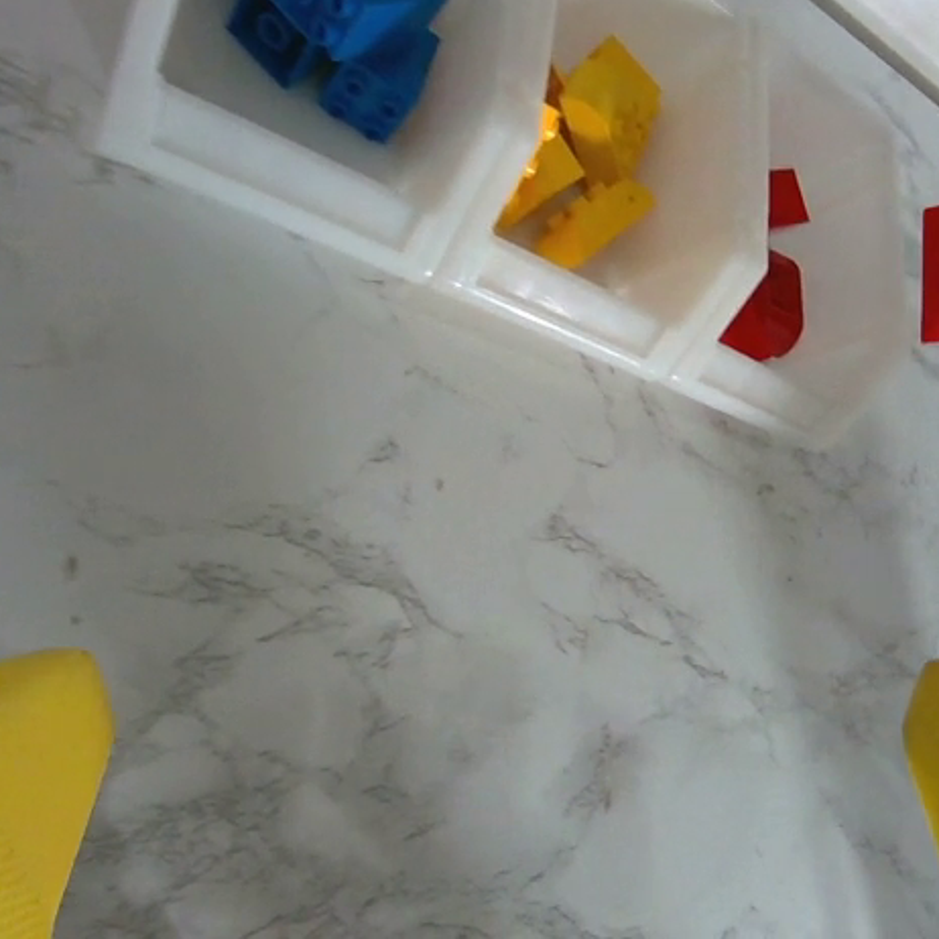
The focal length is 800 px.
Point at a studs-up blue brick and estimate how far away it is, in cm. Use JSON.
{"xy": [372, 90], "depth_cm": 31.2}
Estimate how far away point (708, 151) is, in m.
0.366
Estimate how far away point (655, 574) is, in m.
0.376
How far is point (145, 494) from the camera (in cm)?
26.1
